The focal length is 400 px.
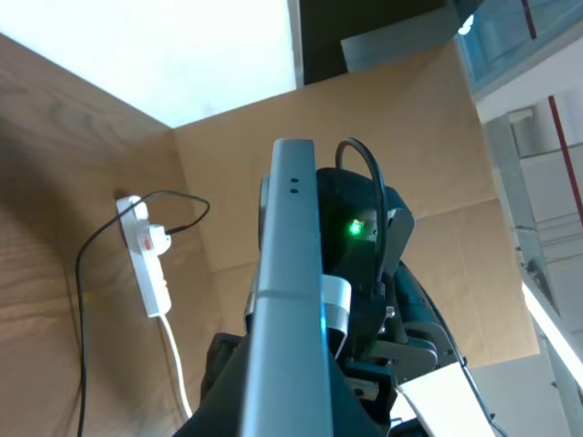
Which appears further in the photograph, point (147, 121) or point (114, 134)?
point (147, 121)

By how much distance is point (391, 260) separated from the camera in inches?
9.94

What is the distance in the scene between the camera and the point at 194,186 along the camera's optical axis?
1.090 metres

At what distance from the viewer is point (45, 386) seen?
1.284ft

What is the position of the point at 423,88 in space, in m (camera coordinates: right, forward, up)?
(0.335, 1.013, 0.333)

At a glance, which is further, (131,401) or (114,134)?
(114,134)

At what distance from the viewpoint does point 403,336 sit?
10.45 inches

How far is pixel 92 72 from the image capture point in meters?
0.633

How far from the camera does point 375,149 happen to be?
40.62 inches

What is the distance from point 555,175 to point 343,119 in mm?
2793

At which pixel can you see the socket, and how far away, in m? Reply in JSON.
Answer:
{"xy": [147, 254], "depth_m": 0.639}

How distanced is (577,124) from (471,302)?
2738 mm

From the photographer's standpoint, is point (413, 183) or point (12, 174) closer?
point (12, 174)

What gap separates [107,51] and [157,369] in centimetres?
50.9

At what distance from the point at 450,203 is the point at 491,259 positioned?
0.177 metres

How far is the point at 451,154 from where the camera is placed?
3.326 ft

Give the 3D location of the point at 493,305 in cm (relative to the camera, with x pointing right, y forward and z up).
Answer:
(51.8, 102.3, -22.3)

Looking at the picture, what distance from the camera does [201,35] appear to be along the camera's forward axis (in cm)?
63.4
